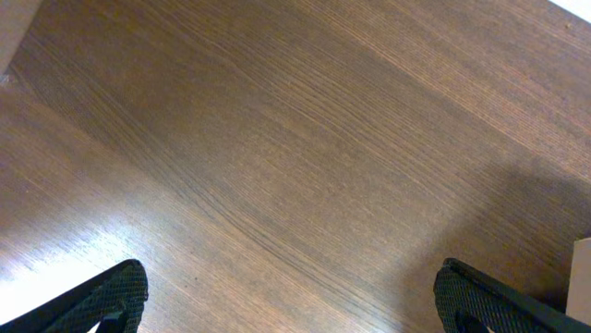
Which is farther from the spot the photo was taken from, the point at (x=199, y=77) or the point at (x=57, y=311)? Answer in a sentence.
Measured from the camera, the farther of the point at (x=199, y=77) and the point at (x=57, y=311) is the point at (x=199, y=77).
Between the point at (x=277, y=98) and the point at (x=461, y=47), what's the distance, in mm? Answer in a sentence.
The distance of the point at (x=277, y=98) from the point at (x=461, y=47) is about 222 millimeters.
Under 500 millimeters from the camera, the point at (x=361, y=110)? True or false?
true
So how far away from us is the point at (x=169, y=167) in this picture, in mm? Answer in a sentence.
The range from the camera to the point at (x=169, y=167) is 380 millimeters.
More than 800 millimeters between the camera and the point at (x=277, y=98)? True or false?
false
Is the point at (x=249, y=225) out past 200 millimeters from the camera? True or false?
true
